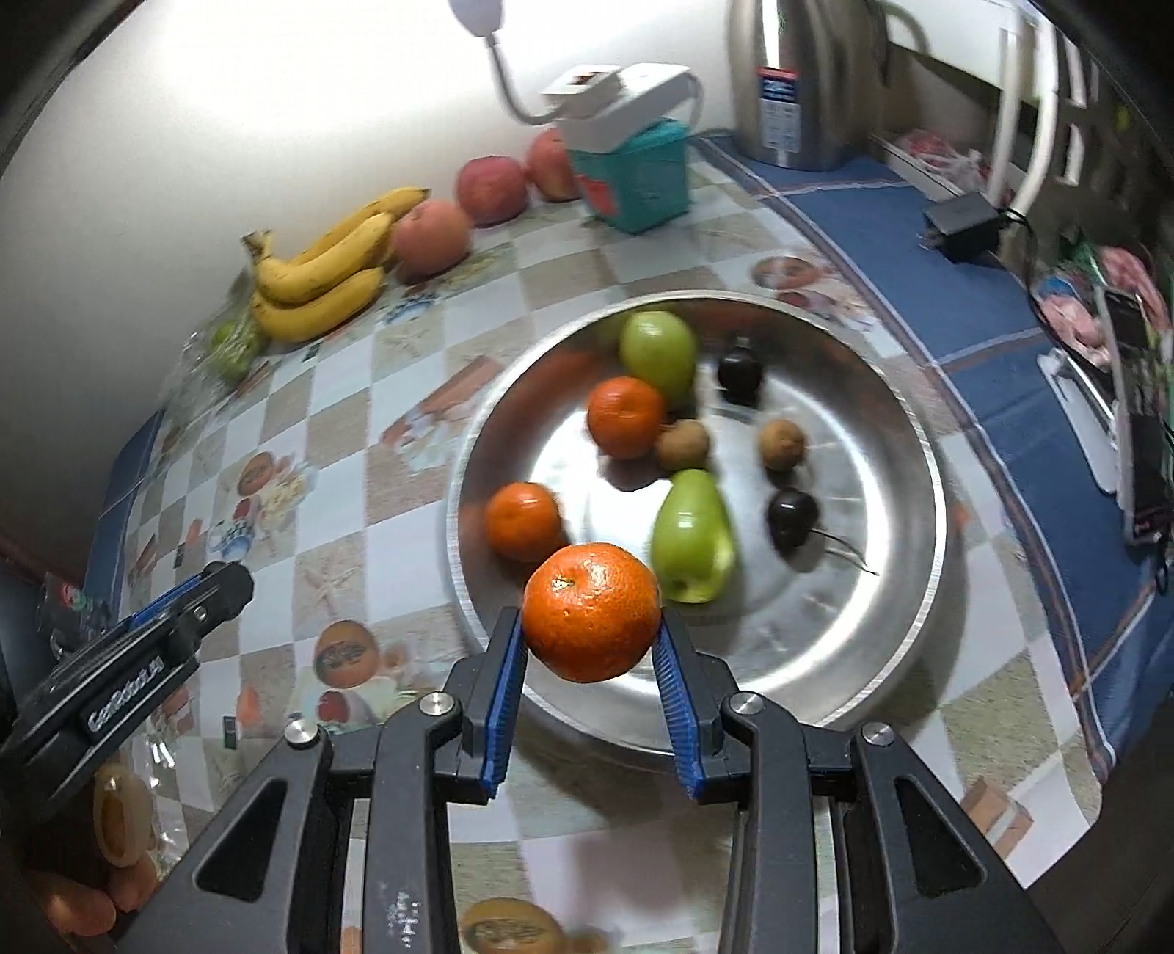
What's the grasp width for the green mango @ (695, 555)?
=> Close to 33 mm.
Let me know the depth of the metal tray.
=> It's 172 mm away.
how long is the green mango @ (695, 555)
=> I'd put the green mango @ (695, 555) at 56 mm.
